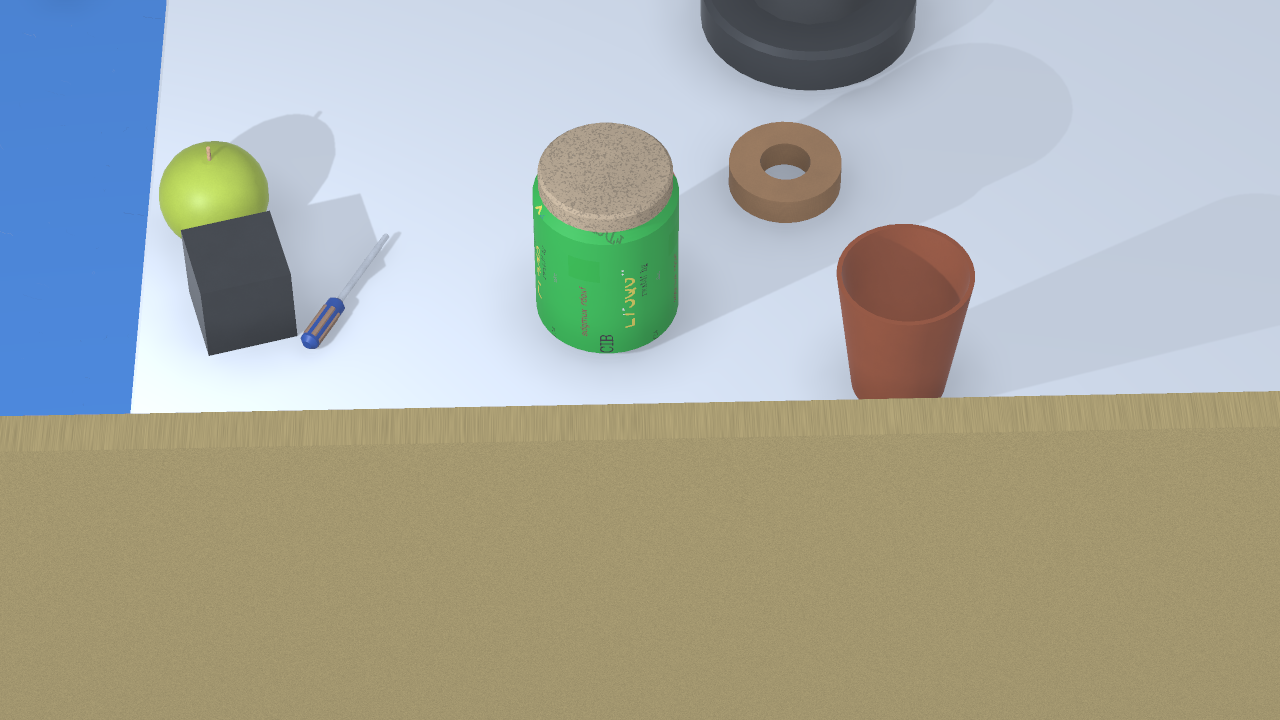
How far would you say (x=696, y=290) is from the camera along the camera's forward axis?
2353 mm

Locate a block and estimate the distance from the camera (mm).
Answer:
(239, 283), 2283 mm

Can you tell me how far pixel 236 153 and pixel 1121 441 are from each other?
872 millimetres

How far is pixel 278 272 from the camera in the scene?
7.509 ft

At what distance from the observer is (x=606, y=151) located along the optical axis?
2.26 metres

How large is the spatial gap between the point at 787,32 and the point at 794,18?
0.01 m

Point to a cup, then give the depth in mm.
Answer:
(903,309), 2298 mm

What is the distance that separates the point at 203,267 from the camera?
2292mm

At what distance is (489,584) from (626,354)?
2.095ft

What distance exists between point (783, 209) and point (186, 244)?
0.37 metres

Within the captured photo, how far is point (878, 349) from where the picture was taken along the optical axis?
2232 mm

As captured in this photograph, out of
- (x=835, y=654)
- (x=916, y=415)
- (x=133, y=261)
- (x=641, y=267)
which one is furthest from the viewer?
(x=133, y=261)

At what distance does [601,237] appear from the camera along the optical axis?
7.345ft

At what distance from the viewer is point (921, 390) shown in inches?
89.15

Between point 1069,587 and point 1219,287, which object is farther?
point 1219,287

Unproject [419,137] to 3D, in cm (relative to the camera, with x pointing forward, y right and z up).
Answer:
(244.3, -14.2, 14.3)

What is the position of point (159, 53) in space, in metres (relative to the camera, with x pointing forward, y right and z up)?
(3.448, -0.437, 0.278)

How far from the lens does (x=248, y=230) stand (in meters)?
2.31

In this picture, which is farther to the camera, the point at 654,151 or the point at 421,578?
the point at 654,151
